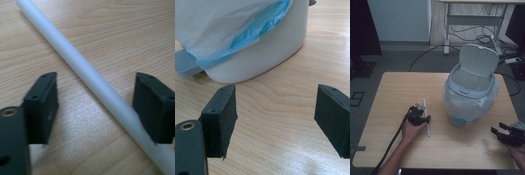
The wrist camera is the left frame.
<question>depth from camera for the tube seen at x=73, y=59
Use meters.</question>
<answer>Approximately 0.113 m</answer>
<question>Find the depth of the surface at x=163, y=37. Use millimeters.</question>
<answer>Approximately 135 mm</answer>
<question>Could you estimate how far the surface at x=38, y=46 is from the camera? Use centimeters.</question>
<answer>Approximately 12.8 cm</answer>
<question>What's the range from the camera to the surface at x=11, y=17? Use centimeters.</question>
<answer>Approximately 14.0 cm</answer>
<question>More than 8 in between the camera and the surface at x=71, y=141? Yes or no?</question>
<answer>No</answer>
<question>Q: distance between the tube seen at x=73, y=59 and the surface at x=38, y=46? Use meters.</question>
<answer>Approximately 0.036 m</answer>
